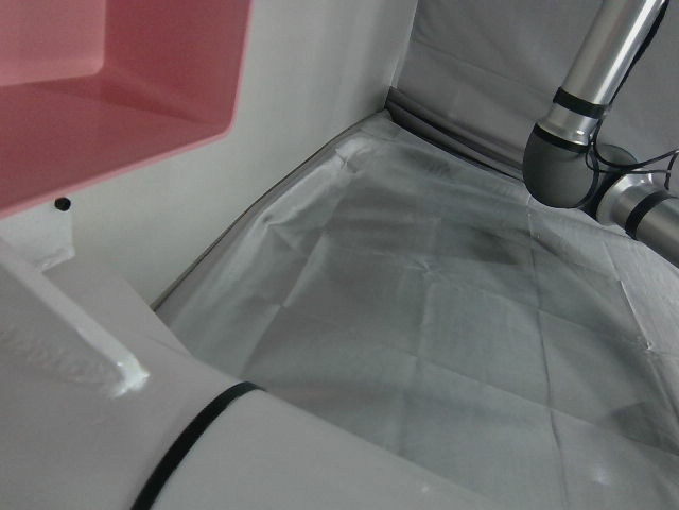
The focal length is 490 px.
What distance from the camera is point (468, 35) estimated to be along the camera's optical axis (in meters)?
1.197

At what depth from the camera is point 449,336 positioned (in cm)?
67.3

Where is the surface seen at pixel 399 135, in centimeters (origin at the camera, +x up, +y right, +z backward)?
(29.0, 14.2, -119.0)

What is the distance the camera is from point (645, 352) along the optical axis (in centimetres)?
77.3

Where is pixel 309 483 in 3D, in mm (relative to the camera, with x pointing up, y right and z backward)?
(-94, -13, -201)

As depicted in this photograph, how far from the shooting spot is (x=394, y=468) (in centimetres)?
22.4

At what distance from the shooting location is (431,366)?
617 mm

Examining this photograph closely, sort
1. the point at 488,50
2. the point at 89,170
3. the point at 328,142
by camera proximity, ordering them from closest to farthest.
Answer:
the point at 89,170, the point at 328,142, the point at 488,50

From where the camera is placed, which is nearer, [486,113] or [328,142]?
[328,142]

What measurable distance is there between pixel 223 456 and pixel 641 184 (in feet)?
2.772

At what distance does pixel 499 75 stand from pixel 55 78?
1121mm

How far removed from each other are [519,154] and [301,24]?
0.838m

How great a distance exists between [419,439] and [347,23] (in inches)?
24.98

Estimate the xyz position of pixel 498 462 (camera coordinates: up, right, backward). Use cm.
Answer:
(-22.3, 16.8, -52.5)

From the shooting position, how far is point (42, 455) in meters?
0.192

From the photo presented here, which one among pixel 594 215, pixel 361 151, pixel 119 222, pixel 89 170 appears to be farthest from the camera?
pixel 361 151

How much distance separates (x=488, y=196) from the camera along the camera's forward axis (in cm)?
112.3

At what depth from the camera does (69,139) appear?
0.829 feet

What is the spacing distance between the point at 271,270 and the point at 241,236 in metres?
0.062

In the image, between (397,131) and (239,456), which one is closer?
(239,456)

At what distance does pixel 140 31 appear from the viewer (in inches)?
12.55

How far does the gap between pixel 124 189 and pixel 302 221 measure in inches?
14.79
